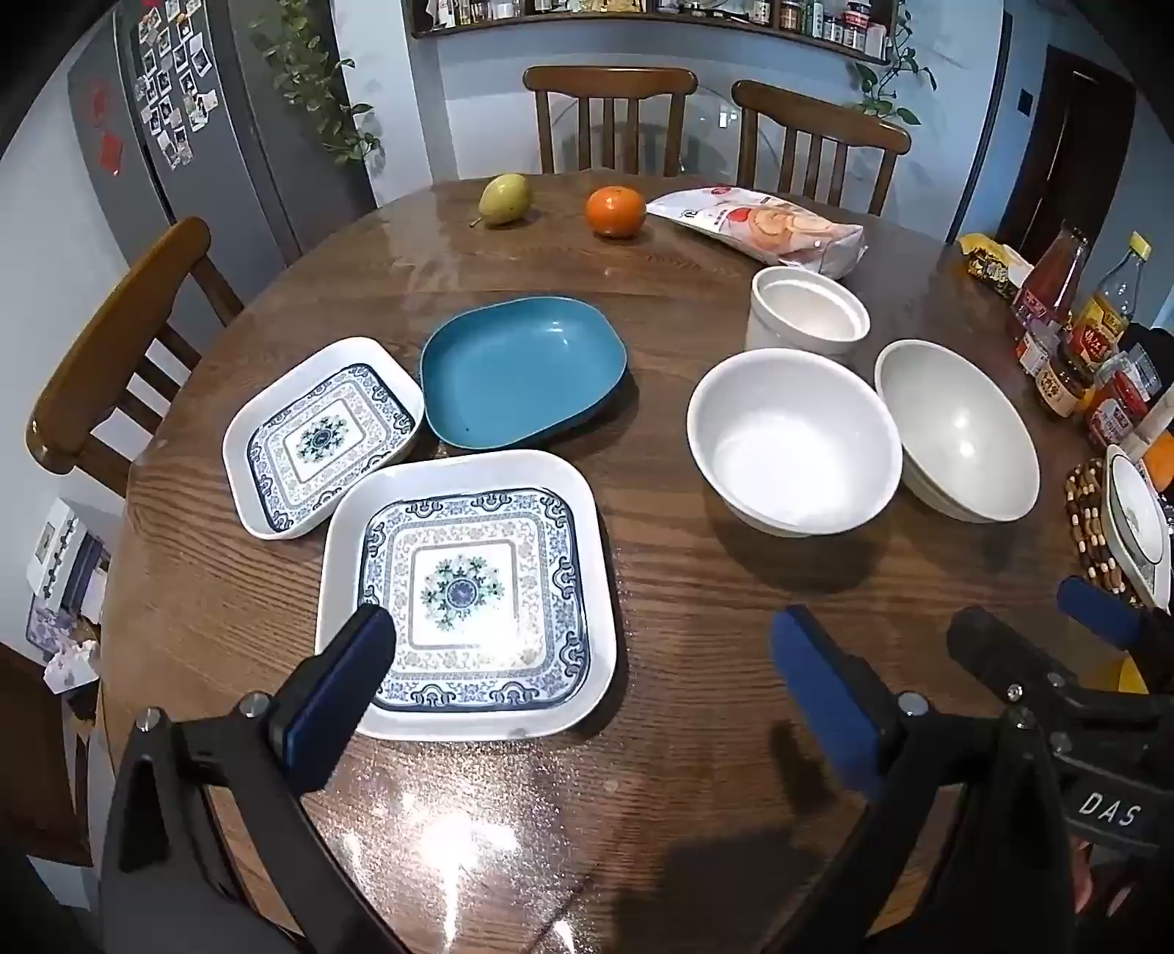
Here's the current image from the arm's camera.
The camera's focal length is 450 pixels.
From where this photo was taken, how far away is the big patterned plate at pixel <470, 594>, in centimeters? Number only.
21.6
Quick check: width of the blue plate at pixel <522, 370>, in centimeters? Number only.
13.3
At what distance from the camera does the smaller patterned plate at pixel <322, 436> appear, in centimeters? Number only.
27.6
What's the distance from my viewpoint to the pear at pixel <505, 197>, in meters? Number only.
0.407
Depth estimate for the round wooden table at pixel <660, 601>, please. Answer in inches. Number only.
8.5
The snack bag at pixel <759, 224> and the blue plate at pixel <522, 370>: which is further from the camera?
snack bag
